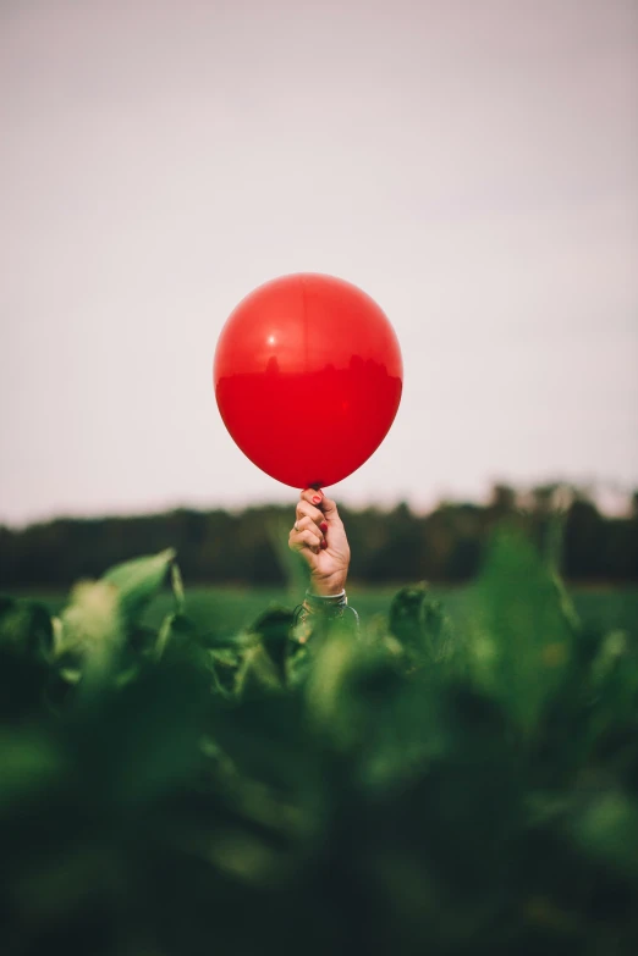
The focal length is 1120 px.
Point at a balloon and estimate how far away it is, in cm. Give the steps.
Position in the image: (308, 377)
Opposite edges: (306, 272), (311, 485)
Span in pixels = √((311 - 306)² + (485 - 272)²) = 213 px
Physical span ≈ 28.5 cm
Distance from the camera = focal length × physical span / span in pixels = 1120 × 28.5 / 213 = 149.9 cm
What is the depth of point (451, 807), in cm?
61.0
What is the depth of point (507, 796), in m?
0.613
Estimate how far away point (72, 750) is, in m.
0.604
